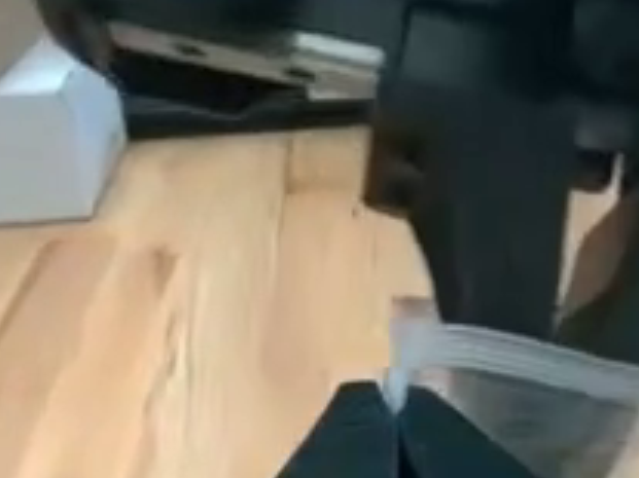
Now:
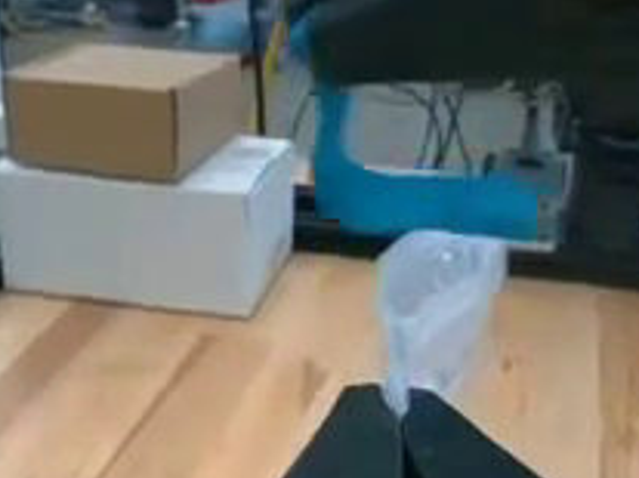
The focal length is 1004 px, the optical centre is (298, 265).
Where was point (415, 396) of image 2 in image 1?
on the gripper
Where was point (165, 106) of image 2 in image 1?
out of view
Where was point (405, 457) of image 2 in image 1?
on the gripper
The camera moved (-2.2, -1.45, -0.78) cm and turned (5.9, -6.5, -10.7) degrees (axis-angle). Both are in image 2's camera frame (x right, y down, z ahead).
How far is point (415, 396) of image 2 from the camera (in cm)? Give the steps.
Match in image 1: it moves with the camera, so can't triangulate
Estimated depth ≈ 10.3 cm
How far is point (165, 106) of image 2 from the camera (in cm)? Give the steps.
Match in image 1: out of view, so can't triangulate
Estimated depth ≈ 54.0 cm
